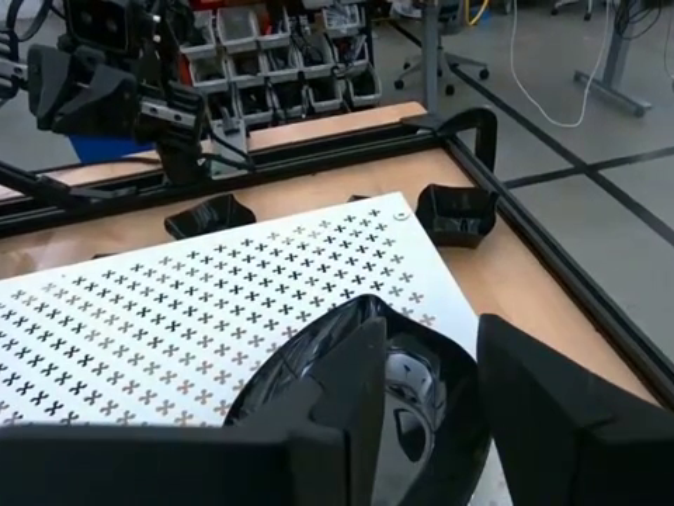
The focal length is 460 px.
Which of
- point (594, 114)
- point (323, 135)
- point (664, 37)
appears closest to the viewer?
point (323, 135)

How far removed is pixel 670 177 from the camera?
197.8cm

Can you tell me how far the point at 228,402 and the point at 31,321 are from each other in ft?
0.44

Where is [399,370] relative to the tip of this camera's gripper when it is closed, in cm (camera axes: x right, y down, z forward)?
(0.0, 2.1, 4.8)

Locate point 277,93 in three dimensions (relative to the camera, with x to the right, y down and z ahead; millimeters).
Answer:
(-331, -904, 2642)

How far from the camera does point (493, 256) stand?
18.70 inches

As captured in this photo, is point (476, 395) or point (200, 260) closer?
point (476, 395)

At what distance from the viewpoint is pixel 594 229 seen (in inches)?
70.05

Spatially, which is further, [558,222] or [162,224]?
[558,222]

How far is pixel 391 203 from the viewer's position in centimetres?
29.9

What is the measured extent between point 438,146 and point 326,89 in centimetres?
219.5

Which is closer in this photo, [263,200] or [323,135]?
[263,200]

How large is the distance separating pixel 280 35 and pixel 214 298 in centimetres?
254.0

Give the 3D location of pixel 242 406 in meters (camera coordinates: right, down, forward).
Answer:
(-0.033, 0.054, 0.164)

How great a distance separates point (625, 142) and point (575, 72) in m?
1.09

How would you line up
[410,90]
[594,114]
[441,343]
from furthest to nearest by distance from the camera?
[410,90] → [594,114] → [441,343]

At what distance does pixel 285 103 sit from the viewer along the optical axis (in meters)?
2.68

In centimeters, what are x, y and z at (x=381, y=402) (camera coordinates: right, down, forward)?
(0.9, 2.9, 8.8)

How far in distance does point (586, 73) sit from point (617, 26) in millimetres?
351

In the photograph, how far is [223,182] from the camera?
637mm

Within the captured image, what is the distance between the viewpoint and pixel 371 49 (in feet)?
8.63

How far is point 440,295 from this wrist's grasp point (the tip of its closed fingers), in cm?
12.5

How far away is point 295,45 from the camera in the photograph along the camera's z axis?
2.53 meters

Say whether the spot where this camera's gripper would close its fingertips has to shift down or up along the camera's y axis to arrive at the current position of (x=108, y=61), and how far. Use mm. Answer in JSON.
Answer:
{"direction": "up", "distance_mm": 181}

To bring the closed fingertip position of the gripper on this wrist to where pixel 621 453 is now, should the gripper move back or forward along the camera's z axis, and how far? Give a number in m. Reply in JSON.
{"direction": "back", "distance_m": 0.060}

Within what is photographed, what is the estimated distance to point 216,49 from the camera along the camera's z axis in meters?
2.49

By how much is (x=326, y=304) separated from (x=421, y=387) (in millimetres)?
95
